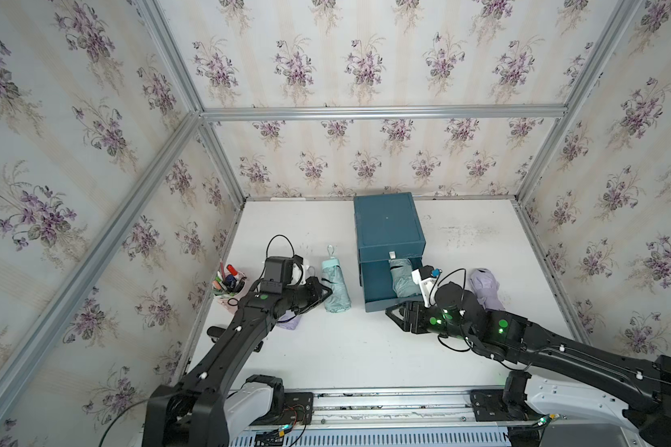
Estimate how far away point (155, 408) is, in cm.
39.4
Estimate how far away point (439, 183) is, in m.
1.241
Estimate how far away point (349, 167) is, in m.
1.165
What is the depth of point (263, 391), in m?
0.615
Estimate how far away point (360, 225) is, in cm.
84.9
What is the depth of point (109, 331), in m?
0.651
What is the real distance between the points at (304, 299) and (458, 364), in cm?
47.0
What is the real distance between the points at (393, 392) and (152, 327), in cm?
65.7
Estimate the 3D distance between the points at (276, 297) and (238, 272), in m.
0.343
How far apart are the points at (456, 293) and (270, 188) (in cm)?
93.6
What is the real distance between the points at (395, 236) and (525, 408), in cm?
48.9
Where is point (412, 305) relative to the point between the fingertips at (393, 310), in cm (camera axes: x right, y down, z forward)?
3.6, -3.3, -7.7
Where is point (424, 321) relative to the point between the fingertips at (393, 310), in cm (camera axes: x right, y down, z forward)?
5.9, -0.2, -9.1
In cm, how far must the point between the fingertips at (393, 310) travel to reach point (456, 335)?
17.6
